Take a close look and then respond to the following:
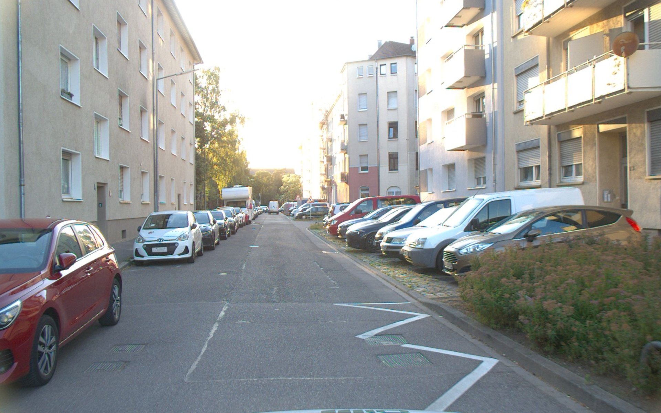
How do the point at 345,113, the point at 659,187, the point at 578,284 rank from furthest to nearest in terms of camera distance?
the point at 345,113 → the point at 659,187 → the point at 578,284

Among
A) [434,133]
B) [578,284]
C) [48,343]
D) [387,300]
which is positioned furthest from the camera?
[434,133]

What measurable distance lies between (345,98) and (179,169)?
114ft

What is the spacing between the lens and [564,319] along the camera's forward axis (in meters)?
5.52

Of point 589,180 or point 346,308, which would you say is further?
point 589,180

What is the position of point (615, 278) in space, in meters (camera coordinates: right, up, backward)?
(2.77, -0.71, -5.50)

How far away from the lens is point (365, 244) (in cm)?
1906

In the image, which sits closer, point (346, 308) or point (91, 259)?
point (91, 259)

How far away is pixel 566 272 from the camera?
697 cm

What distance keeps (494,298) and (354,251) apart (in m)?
13.1

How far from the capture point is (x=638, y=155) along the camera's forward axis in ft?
47.5

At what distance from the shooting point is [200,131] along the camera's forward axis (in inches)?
2124

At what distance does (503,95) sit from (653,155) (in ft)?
30.4

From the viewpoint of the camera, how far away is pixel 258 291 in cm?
1071

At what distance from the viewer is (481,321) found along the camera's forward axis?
731 cm

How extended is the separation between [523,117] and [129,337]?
58.0 ft

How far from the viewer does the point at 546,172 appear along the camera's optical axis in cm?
1987

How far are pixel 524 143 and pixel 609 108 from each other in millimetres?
5602

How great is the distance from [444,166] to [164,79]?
692 inches

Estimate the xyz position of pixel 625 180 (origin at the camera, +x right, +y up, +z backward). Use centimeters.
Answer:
(834, 63, -1602)

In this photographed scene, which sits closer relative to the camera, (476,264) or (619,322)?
(619,322)

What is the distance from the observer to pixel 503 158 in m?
22.8

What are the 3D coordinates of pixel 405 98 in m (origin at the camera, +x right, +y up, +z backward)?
(7.92, 11.45, -63.70)
